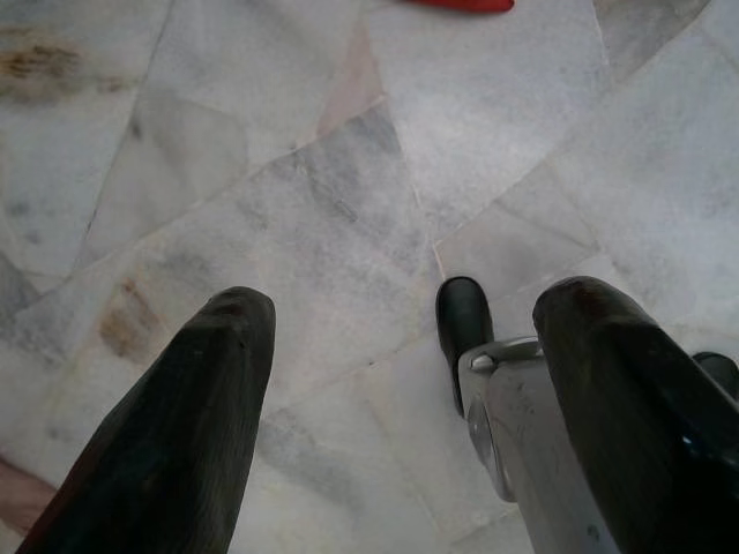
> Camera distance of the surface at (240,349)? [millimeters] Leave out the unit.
76
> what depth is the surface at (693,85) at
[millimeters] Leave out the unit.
589
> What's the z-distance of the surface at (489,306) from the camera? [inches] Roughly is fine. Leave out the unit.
24
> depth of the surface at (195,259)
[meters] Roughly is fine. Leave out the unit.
0.67
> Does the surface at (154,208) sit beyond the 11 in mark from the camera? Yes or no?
yes
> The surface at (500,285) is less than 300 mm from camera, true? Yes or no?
no
